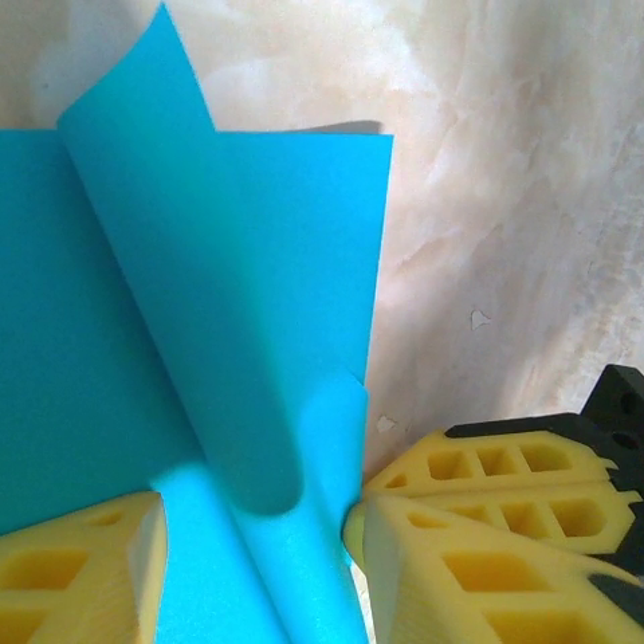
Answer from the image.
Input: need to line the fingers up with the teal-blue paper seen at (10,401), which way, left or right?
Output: left
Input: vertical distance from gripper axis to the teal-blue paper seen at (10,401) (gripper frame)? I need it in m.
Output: 0.032 up
